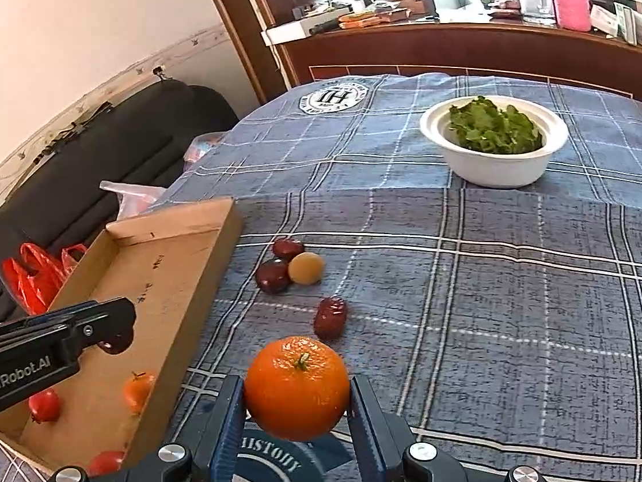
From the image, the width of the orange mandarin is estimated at 3 cm.
